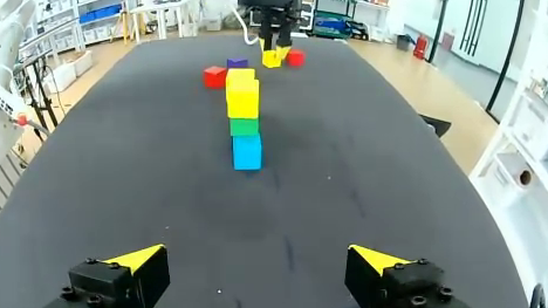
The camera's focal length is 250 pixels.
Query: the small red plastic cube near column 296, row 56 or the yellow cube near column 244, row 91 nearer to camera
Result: The yellow cube
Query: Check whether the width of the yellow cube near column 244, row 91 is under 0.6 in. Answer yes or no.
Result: No
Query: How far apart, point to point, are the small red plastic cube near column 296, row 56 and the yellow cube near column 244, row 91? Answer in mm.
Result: 336 mm
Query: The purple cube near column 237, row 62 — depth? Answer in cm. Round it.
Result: 45 cm
